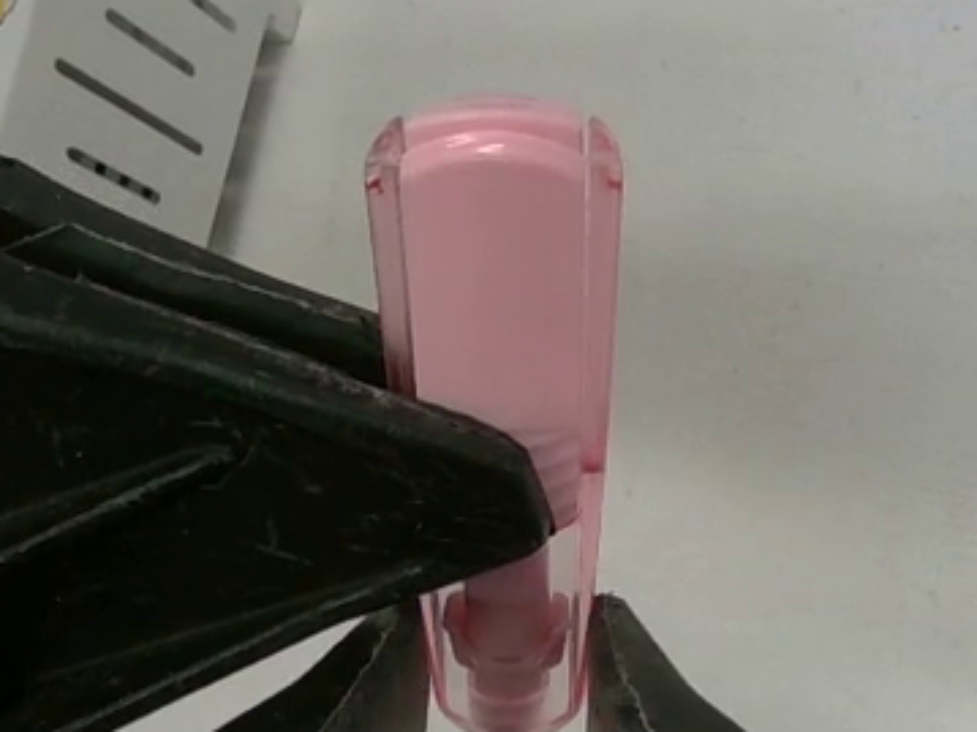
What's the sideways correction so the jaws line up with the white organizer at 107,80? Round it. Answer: 19 centimeters to the left.
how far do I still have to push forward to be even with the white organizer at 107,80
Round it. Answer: 34 centimeters.
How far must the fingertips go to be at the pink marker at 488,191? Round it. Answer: 6 centimeters.
